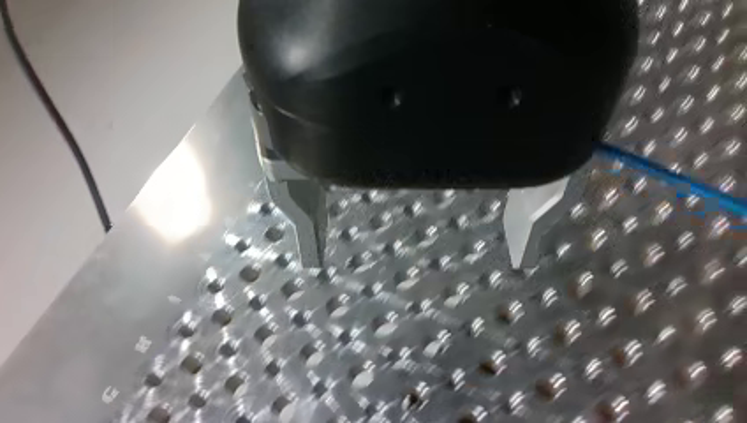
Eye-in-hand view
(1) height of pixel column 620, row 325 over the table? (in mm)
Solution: approx. 0 mm
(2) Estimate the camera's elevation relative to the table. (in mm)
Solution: approx. 185 mm
